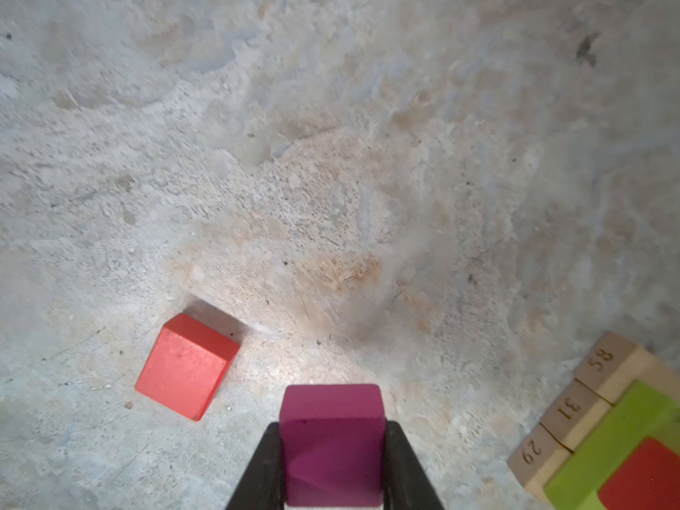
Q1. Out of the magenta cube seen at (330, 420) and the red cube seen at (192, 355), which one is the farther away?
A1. the red cube

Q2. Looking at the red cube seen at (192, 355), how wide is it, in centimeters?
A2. ~3.0 cm

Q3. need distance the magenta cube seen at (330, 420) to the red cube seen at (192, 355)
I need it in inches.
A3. ~2.6 in

